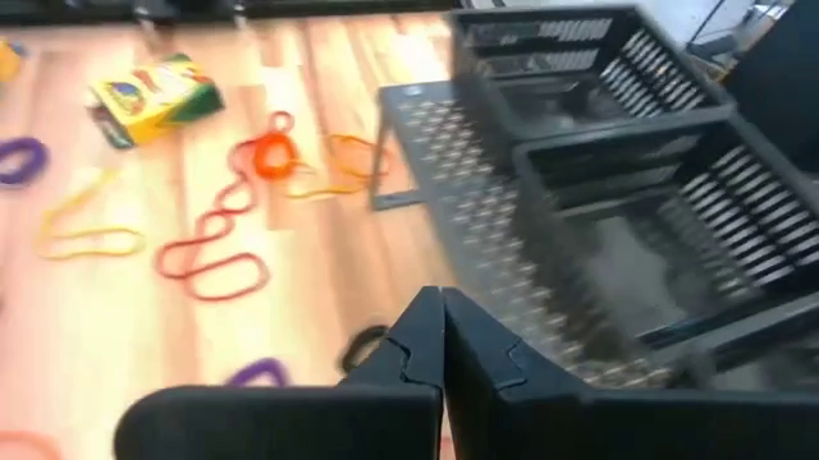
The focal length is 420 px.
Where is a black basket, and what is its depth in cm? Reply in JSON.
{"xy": [564, 70], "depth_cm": 32.0}
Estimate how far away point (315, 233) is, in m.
0.38
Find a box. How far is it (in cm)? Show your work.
Location: (163, 96)
Opposite edges: (97, 123), (202, 75)
Size in the image = sqrt((202 - 97)^2 + (123 - 75)^2) = 115 px
Actual size ≈ 11.4 cm
Depth = focal length * actual size / size in the image = 420 * 11.4 / 115 = 41.6 cm
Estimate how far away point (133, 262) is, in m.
0.34
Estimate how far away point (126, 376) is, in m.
0.29
